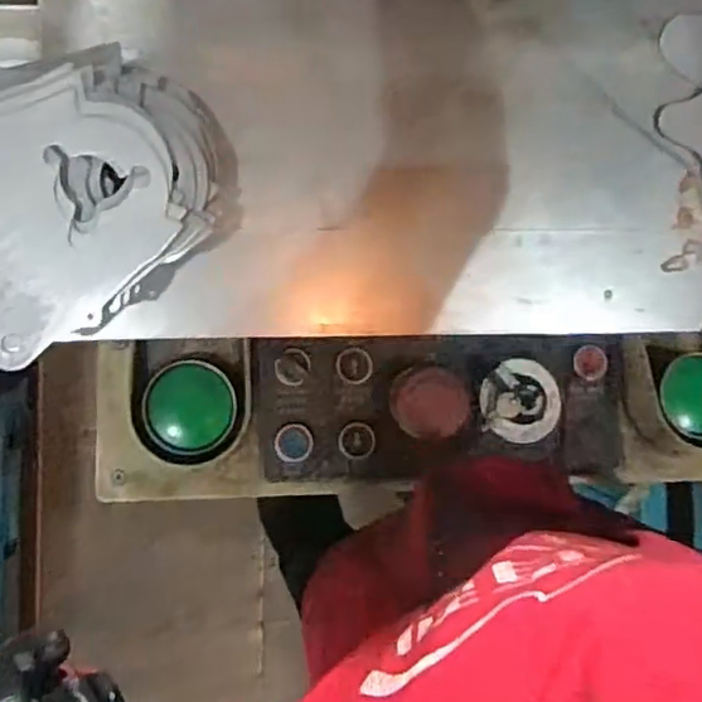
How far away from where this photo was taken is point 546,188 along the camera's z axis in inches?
20.91

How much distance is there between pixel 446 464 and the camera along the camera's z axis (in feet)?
1.888

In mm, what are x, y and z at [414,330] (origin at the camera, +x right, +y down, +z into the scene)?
(44, -15, 521)

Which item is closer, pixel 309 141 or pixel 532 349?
pixel 309 141

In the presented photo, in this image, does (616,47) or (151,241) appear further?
(616,47)

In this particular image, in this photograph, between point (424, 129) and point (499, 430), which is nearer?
point (424, 129)

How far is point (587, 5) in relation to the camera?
0.520 metres

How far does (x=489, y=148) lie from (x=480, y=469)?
9.48 inches

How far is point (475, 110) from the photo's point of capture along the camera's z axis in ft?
1.681

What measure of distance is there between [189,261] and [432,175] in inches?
7.14

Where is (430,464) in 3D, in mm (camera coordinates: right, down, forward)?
(61, 87, 577)

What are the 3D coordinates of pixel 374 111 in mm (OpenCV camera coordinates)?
(16, -167, 499)

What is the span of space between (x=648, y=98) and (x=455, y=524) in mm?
346

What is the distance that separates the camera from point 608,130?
53.6 centimetres

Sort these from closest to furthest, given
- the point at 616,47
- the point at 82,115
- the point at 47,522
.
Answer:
the point at 82,115, the point at 616,47, the point at 47,522

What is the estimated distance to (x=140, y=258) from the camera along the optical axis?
1.255ft

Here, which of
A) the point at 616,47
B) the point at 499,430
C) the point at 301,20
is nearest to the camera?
the point at 301,20

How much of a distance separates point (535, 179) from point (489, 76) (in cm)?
8.0

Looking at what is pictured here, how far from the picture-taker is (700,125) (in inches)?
21.31

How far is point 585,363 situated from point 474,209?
178 millimetres

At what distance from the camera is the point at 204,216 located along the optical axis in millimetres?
399

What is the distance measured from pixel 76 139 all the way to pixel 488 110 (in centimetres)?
28.8

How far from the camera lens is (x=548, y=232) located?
0.535 m
